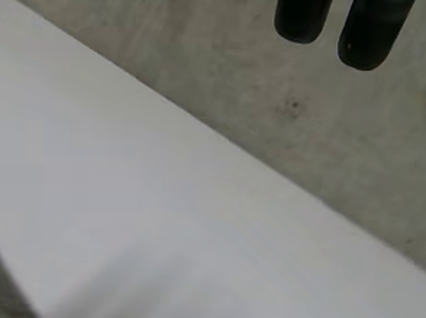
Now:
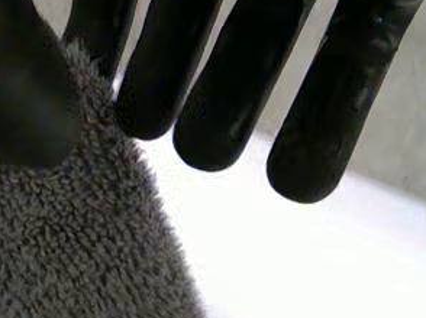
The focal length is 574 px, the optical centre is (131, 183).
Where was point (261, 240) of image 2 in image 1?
[240, 285]
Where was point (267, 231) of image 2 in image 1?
[249, 277]
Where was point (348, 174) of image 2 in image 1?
[353, 227]
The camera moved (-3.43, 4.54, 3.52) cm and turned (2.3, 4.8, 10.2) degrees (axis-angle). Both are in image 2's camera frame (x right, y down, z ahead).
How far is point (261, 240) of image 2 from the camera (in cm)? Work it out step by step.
In image 1: (240, 285)
Lens distortion: small
Without the rotation = (240, 285) rotated by (-2.3, -4.8, -10.2) degrees = (210, 291)
Shift in x = 210 - 261 = -51 px
Pixels from centre = 210 - 131 = 79 px
Depth = (focal length * move right - pixels from centre * move ahead) / shift = (574 * (-3.43) - 79 * 3.52) / (-51) = (-1968.82 - 278.08) / (-51) = -2246.9 / (-51) = 44.1 cm
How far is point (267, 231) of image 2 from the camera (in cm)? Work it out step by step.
In image 1: (249, 277)
Lens distortion: small
Without the rotation = (249, 277) rotated by (-2.3, -4.8, -10.2) degrees = (217, 281)
Shift in x = 217 - 267 = -50 px
Pixels from centre = 217 - 131 = 86 px
Depth = (focal length * move right - pixels from centre * move ahead) / shift = (574 * (-3.43) - 86 * 3.52) / (-50) = (-1968.82 - 302.72) / (-50) = -2271.54 / (-50) = 45.4 cm
